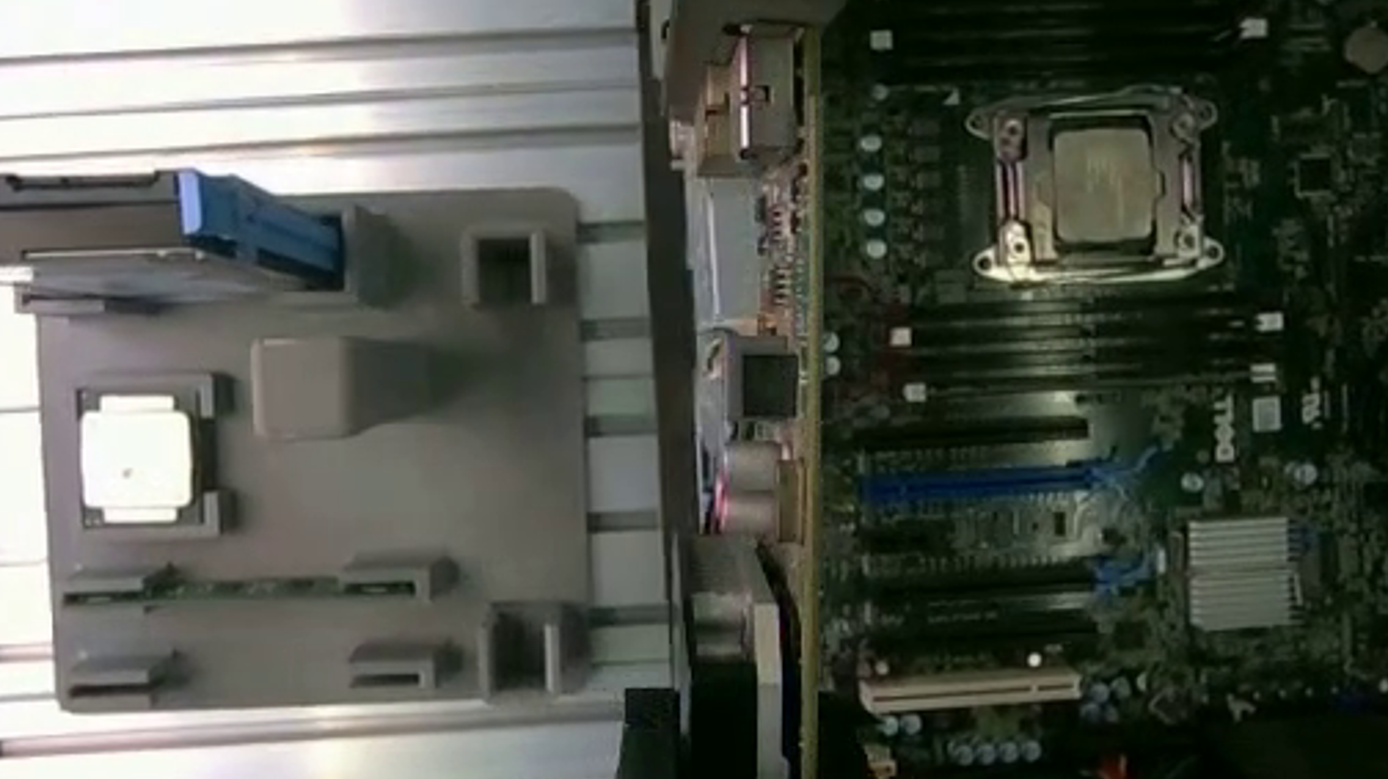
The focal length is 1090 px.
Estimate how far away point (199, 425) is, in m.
0.43
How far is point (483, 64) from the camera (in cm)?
44.6
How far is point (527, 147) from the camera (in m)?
0.45
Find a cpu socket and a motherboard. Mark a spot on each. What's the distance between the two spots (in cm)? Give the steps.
Cpu socket: pixel (1097, 172), depth ≈ 42.7 cm
Motherboard: pixel (1116, 254), depth ≈ 43.1 cm
Gap in the image plane ≈ 3.3 cm
Depth gap = 43.1 - 42.7 = 0.4 cm
Straight-line distance = √(gap in the image plane² + depth gap²) = √(3.3² + 0.4²) = 3.3 cm
